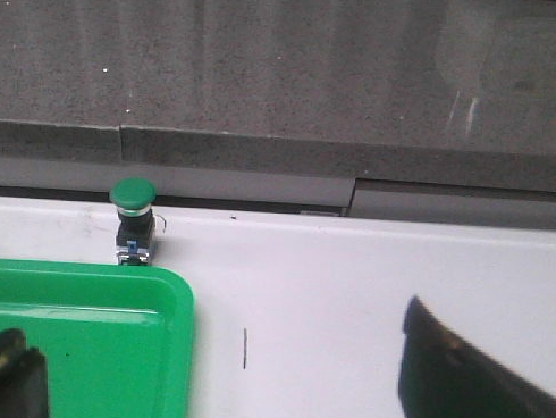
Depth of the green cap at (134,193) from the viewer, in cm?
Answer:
46.7
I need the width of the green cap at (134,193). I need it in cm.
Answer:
3.7
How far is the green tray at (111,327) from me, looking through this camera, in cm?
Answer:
45.0
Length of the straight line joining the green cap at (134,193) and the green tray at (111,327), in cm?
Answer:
11.1
